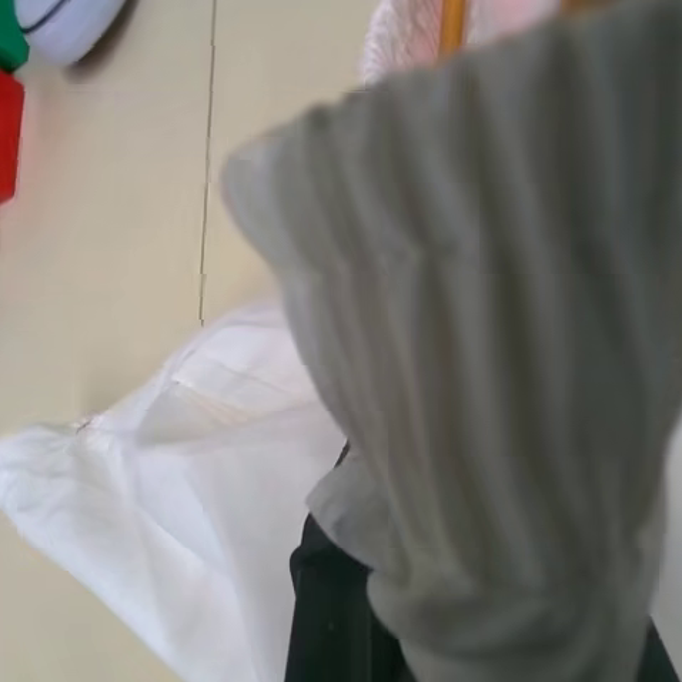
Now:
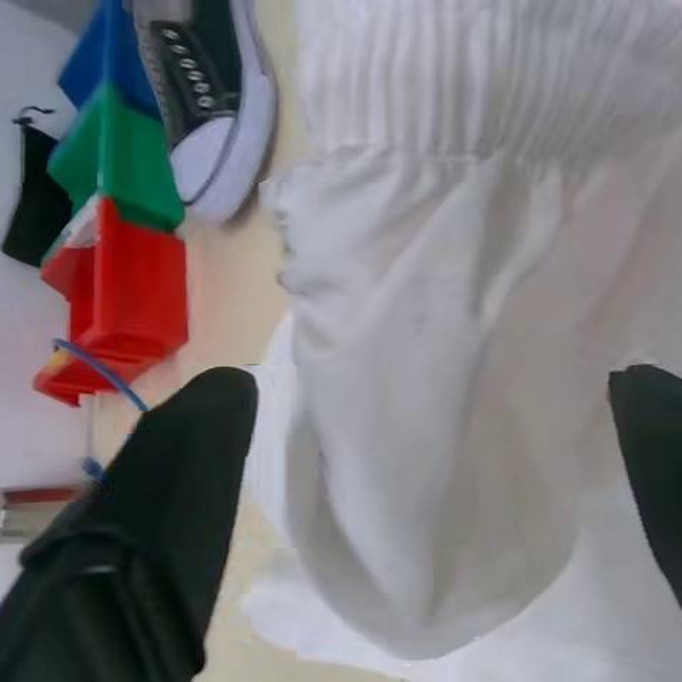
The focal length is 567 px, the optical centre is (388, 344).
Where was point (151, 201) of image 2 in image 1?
out of view
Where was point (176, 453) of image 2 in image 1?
on the gripper
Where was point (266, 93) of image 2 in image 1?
out of view
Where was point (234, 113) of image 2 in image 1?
out of view
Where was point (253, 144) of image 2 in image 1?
out of view
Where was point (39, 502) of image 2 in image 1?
out of view
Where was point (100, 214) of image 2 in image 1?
out of view
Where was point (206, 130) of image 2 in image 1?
out of view
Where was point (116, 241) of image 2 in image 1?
out of view
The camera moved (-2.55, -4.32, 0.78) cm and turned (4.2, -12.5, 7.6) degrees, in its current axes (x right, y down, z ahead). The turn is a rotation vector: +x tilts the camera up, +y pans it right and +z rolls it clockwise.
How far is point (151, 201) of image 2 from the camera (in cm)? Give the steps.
Same point in image 1: out of view, so can't triangulate
Estimated depth: about 48.2 cm
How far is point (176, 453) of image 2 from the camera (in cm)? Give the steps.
Same point in image 1: it moves with the camera, so can't triangulate
Estimated depth: about 7.0 cm
